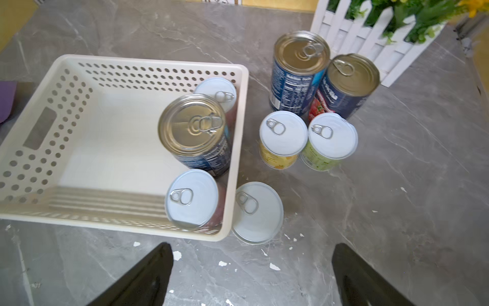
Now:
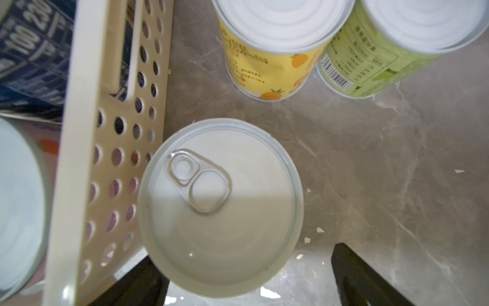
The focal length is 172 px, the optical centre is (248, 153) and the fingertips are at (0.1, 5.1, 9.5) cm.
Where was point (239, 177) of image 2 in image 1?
[261, 203]
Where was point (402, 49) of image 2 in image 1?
[324, 157]
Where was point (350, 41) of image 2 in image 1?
[309, 150]
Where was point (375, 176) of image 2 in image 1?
[330, 210]
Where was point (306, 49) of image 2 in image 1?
[291, 155]
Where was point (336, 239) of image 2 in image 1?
[310, 241]
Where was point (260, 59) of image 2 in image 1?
[275, 156]
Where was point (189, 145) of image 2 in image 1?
[245, 190]
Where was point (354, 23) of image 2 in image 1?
[309, 146]
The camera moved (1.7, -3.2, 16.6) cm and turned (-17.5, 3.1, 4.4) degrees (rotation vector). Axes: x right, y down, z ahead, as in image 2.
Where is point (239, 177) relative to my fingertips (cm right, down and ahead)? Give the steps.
Match in image 1: (261, 203)
Lens distortion: small, but non-square pixels can throw off triangulation
Depth by eye ≈ 8.0 cm
Right of the camera = (x - centre x) * depth / focal length = (239 - 248) * 8.0 / 172 = -0.4 cm
Down from the camera = (y - centre y) * depth / focal length = (177 - 153) * 8.0 / 172 = 1.1 cm
From the fingertips = (right, down, depth) - fingertips = (-0.4, 1.1, 8.0) - (0.1, 5.1, 9.5) = (-0.5, -4.0, -1.5) cm
Would the fingertips close on that exact spot? no
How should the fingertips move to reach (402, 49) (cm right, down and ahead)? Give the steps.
Match in image 1: (324, 157)
Lens distortion: small
Without the rotation = (324, 157) rotated by (17.5, -3.1, -4.4) degrees = (314, 98)
Parallax in x = 314 - 402 = -88 px
Pixels from centre = 314 - 248 = 66 px
Depth = (focal length * move right - pixels from centre * move ahead) / parallax = (172 * 1.7 - 66 * 16.6) / (-88) = (292.4 - 1095.6) / (-88) = -803.2 / (-88) = 9.1 cm
Right of the camera ≈ 8.1 cm
Down from the camera ≈ -5.2 cm
From the fingertips = (right, down, depth) - fingertips = (8.1, -5.2, 9.1) - (0.1, 5.1, 9.5) = (8.0, -10.3, -0.4) cm
Would the fingertips close on that exact spot? no
